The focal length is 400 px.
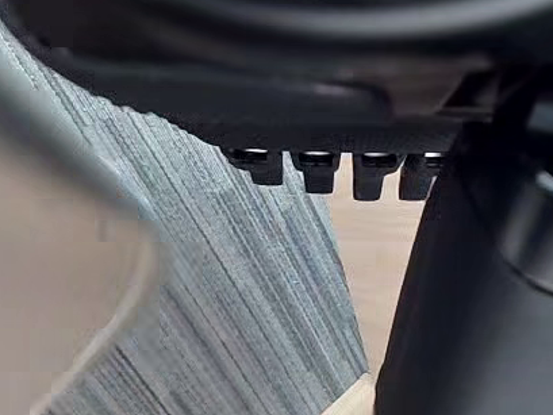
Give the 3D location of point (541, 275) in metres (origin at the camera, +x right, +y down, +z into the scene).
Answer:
(0.029, 0.007, 0.040)

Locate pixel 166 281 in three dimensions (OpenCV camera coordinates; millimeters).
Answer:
(-158, 111, 627)

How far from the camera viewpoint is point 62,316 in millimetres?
201

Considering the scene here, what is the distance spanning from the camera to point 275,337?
0.691 m

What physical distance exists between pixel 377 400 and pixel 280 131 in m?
0.052

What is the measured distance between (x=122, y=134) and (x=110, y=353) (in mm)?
303

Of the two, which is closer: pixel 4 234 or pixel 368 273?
pixel 4 234

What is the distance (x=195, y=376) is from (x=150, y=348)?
83mm

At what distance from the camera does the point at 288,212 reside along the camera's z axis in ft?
2.304

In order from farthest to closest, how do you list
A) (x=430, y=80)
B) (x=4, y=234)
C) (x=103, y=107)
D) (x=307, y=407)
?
(x=307, y=407) > (x=103, y=107) > (x=4, y=234) > (x=430, y=80)

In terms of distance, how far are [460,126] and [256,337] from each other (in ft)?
2.185

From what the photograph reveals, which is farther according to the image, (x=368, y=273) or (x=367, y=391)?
(x=367, y=391)

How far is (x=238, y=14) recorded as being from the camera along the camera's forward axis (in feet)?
0.150

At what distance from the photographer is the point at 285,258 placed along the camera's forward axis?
69.9 cm

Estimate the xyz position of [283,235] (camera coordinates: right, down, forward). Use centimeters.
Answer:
(1.3, 4.9, 69.9)

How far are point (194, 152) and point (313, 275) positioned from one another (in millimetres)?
284

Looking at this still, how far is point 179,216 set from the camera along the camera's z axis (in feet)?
2.085

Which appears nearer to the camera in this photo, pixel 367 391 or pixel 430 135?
pixel 430 135

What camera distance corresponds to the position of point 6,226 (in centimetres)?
16.6

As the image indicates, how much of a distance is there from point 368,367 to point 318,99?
2.627 feet

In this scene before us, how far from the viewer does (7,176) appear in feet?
0.578

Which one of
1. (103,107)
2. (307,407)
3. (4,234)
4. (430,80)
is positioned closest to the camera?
(430,80)

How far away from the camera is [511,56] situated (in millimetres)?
42
